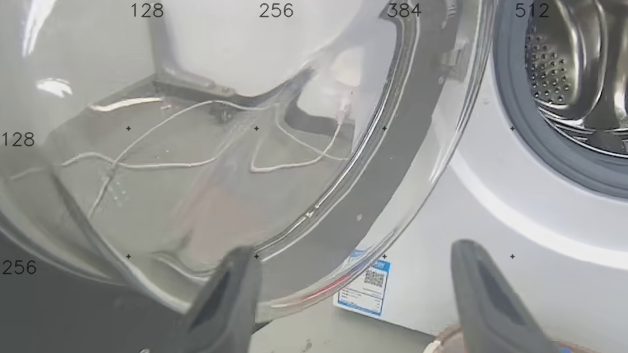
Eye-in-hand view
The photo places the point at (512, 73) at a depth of 49cm.
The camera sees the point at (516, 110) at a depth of 50cm.
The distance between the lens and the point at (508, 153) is 53cm.
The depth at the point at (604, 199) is 50cm.
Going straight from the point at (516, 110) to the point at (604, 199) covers 14cm.
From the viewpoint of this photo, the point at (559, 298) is 57cm away.
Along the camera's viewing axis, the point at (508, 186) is 54cm out.
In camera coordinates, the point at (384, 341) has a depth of 71cm.
